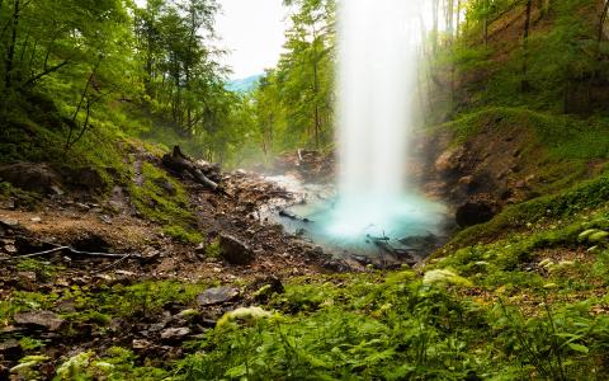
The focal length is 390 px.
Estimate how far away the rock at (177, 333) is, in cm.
425.0
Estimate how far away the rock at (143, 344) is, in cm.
403.1
